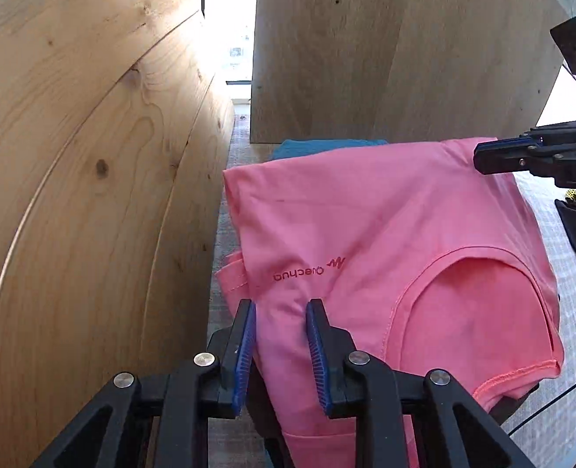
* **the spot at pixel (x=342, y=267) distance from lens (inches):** 5
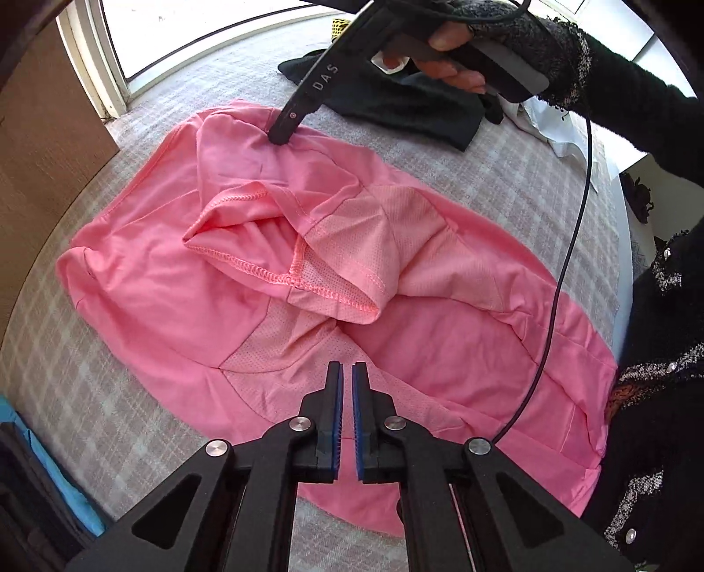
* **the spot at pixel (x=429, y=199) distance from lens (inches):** 8
